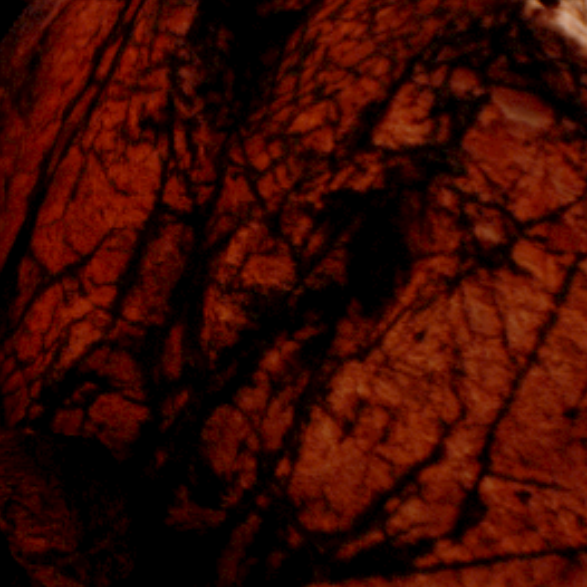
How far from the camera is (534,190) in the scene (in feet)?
34.3

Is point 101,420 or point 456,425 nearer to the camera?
point 456,425

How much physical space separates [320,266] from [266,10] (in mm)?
5203

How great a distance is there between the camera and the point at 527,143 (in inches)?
415

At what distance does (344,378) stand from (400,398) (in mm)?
851

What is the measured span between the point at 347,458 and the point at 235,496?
192 cm

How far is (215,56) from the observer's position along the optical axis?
41.7ft

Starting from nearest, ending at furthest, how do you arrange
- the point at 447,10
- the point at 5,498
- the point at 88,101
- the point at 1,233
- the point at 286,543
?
the point at 5,498, the point at 447,10, the point at 286,543, the point at 88,101, the point at 1,233

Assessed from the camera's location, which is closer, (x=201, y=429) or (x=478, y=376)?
(x=478, y=376)

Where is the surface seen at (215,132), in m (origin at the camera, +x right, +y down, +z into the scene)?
(-1.37, -2.65, 11.83)

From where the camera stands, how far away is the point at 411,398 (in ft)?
36.1

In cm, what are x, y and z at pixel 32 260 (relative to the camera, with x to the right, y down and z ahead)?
(-524, -66, 1356)

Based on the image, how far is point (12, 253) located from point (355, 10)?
8.29 m

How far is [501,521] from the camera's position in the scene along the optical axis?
10910 millimetres

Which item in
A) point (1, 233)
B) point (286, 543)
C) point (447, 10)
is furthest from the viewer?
point (1, 233)

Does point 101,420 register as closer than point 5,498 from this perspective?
No

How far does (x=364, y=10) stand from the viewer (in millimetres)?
11885

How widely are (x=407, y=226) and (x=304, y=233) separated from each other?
56.9 inches

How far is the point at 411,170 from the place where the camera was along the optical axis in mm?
10683

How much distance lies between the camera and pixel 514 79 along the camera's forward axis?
10.7 m

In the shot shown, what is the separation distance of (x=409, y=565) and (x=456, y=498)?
128cm

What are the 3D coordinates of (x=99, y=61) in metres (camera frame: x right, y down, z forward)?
(-4.02, -4.73, 14.18)

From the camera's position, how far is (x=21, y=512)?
10104 mm
